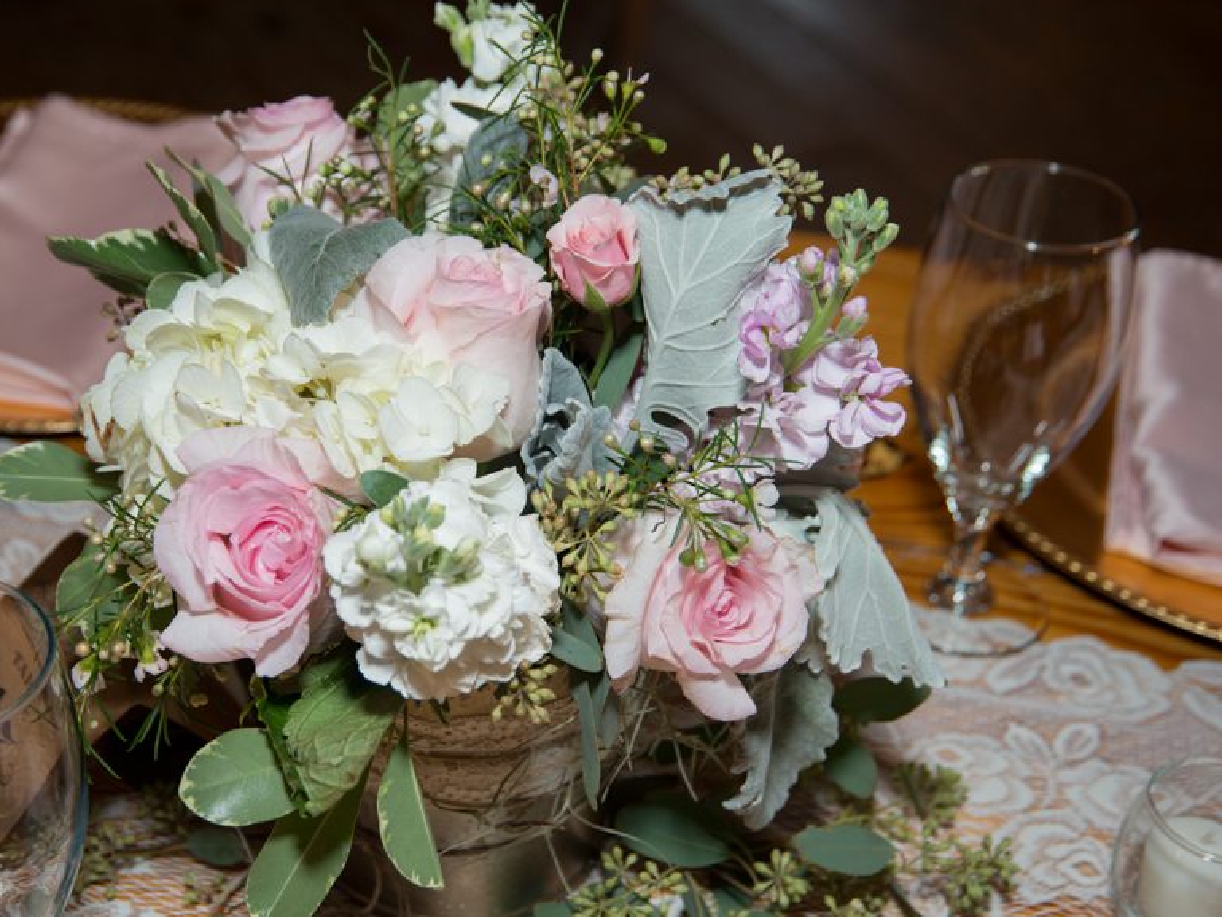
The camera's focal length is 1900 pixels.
- Measure the champagne flute for me, longest side.
A. 11 centimeters B. 34 centimeters C. 19 centimeters
- C. 19 centimeters
- how wide would u say the champagne flute is
A. 24 centimeters B. 14 centimeters C. 40 centimeters D. 8 centimeters
- D. 8 centimeters
- The pink rose near (249, 548) and the pink napkin near (10, 266): which one is nearer to the camera?
A. the pink rose B. the pink napkin
- A. the pink rose
- how long the pink rose near (249, 548) in real life
A. 7 centimeters B. 11 centimeters
- A. 7 centimeters
